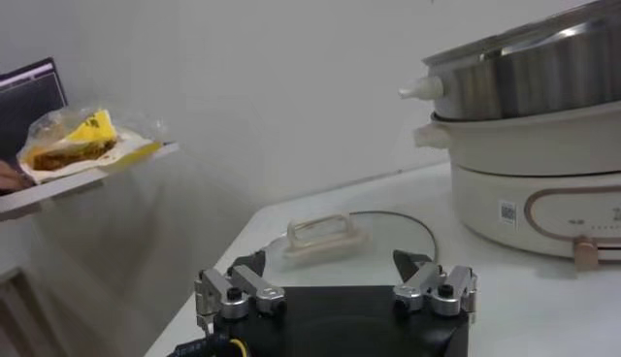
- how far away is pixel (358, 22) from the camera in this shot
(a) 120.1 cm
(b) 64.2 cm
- b
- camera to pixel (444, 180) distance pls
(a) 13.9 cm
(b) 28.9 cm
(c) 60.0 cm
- c
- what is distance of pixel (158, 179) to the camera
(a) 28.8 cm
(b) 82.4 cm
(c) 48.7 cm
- b
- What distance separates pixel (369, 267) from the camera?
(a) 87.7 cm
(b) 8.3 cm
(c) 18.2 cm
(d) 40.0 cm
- d
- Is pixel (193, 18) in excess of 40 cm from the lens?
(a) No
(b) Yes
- b
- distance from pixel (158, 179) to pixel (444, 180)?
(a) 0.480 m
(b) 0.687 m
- b
